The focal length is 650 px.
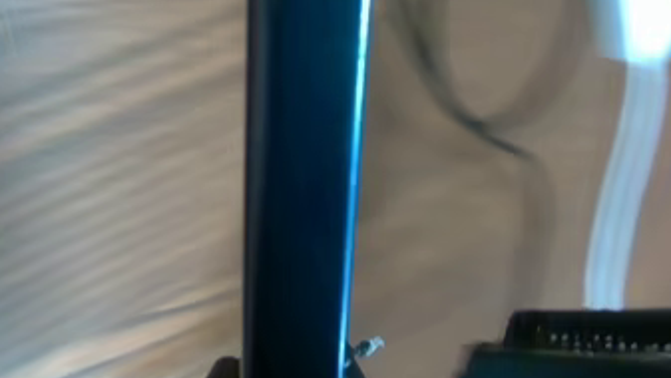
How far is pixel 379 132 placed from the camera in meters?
0.339

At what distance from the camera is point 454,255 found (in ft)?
1.367

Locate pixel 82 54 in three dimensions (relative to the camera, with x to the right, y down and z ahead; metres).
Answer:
(-0.088, -0.047, 0.215)

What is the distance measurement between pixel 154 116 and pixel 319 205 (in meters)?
0.199

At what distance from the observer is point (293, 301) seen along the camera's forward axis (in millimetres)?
60

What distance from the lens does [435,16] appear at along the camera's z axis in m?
0.352

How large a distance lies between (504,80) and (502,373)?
25.0 cm

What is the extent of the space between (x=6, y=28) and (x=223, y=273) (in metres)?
0.137

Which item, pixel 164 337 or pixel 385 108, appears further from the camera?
pixel 385 108

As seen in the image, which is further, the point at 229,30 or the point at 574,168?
the point at 574,168

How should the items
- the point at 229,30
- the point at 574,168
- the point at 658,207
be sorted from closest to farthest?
1. the point at 229,30
2. the point at 574,168
3. the point at 658,207

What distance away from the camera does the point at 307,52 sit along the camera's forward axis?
5.3 centimetres

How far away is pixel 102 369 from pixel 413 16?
8.88 inches

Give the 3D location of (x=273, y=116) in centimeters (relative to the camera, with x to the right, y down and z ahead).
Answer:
(-0.5, -0.6, 5.4)

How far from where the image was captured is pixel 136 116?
236mm

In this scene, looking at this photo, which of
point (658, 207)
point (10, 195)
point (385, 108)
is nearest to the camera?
point (10, 195)

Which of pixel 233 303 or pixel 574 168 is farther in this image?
pixel 574 168

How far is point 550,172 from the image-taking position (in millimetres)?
484

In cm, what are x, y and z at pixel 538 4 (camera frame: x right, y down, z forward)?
(12.8, -11.8, 42.4)

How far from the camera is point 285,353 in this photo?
6.1cm

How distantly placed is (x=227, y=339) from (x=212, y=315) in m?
0.017

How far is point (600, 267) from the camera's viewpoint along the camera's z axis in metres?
0.586

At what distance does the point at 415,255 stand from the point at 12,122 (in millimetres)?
244
